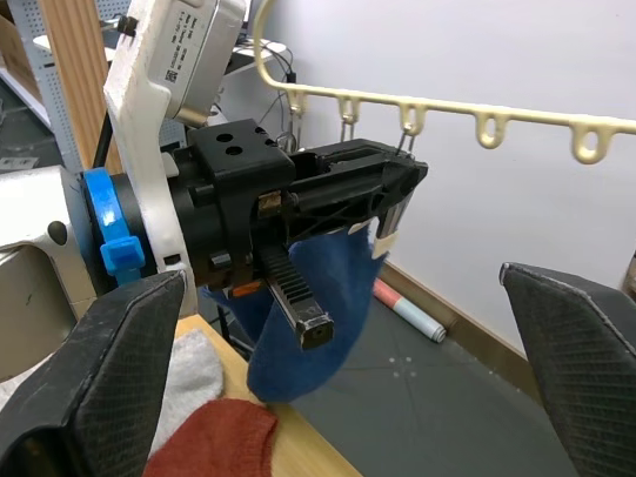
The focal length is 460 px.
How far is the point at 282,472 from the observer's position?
32.9 cm

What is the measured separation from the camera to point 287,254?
178 millimetres

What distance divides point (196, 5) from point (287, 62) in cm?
106.4

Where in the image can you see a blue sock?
(335, 288)

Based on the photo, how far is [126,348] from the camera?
0.236 ft

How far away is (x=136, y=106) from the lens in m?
0.14

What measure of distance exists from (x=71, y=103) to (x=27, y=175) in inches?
13.92

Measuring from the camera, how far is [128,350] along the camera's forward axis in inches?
2.87

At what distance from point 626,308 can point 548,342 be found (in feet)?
0.06

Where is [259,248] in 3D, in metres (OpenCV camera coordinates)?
(-0.023, 0.004, 0.177)

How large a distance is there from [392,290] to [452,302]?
165 mm

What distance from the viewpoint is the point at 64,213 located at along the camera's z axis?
0.14m

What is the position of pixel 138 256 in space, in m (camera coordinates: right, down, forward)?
(-0.057, 0.006, 0.144)

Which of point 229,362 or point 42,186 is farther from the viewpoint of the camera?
point 229,362

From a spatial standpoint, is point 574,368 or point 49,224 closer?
point 574,368

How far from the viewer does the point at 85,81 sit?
0.45 m

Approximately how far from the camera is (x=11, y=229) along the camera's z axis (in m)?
0.13

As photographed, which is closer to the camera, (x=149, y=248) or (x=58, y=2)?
(x=149, y=248)
